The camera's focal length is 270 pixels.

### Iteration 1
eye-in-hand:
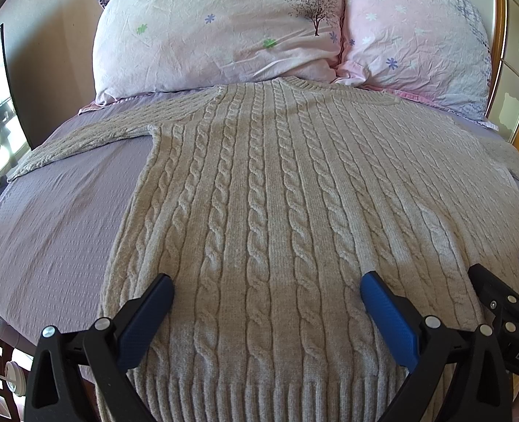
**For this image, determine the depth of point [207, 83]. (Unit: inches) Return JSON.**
{"answer_in": 16.5}

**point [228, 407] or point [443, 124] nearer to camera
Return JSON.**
{"answer": "point [228, 407]"}

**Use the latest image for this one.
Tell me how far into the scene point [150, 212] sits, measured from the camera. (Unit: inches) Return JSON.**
{"answer_in": 6.9}


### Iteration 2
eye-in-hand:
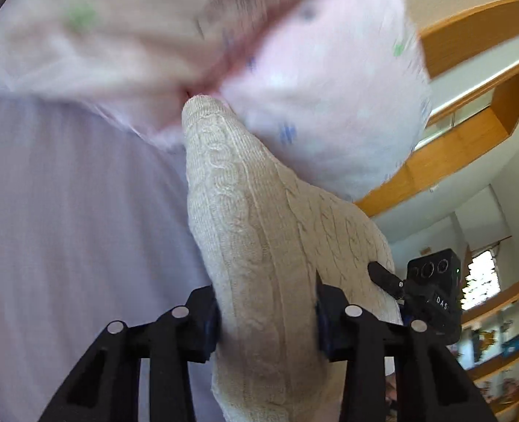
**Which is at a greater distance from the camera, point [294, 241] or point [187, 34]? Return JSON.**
{"answer": "point [187, 34]"}

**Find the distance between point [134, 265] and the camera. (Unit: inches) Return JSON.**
{"answer_in": 5.4}

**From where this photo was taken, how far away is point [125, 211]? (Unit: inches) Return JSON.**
{"answer_in": 5.9}

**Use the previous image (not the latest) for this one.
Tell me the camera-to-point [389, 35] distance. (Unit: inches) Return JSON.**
{"answer_in": 14.7}

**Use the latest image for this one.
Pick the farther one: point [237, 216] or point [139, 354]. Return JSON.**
{"answer": "point [237, 216]"}

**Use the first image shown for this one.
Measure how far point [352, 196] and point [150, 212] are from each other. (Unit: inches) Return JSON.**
{"answer_in": 5.9}

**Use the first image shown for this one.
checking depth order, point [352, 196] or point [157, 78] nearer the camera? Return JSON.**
{"answer": "point [352, 196]"}

